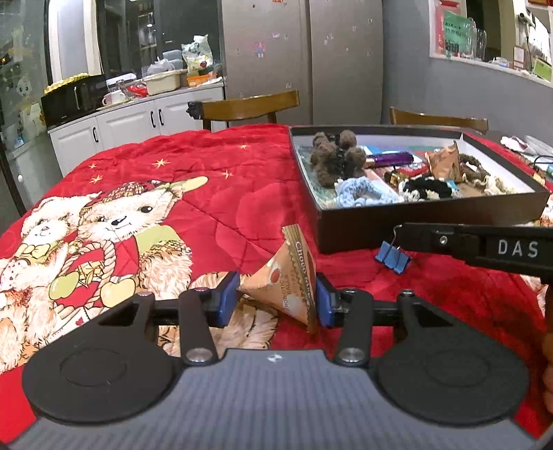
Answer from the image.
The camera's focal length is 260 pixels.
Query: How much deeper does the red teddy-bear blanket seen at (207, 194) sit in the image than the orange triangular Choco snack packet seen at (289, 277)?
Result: Estimated 6.2 inches.
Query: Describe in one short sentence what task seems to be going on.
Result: Small items are being moved between the table and an open box.
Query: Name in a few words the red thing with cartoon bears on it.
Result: A blanket covering the table.
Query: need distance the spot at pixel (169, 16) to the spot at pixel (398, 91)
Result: 71.9 inches or so.
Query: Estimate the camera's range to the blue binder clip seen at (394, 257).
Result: 6.8 inches from the camera.
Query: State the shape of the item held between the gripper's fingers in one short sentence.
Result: It is roughly triangular.
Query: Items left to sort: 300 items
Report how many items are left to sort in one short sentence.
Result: There are 300 items left to sort.
